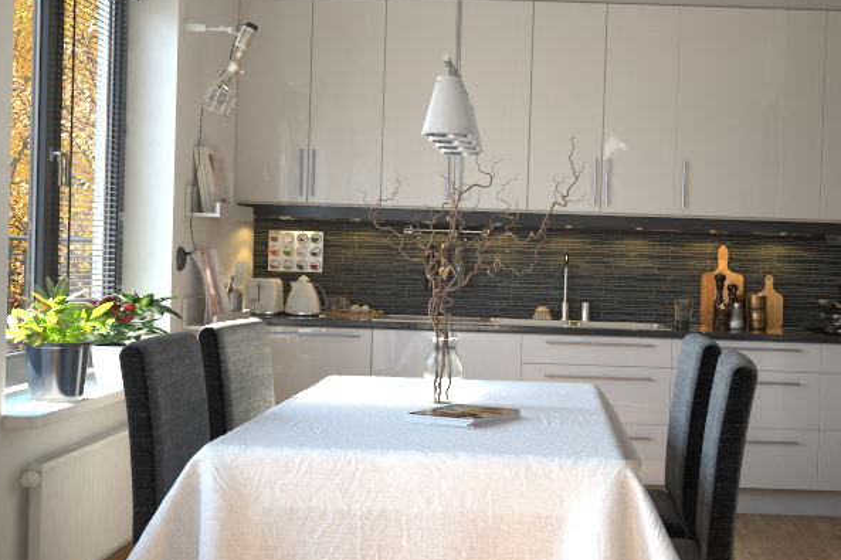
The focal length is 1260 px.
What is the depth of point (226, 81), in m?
5.111
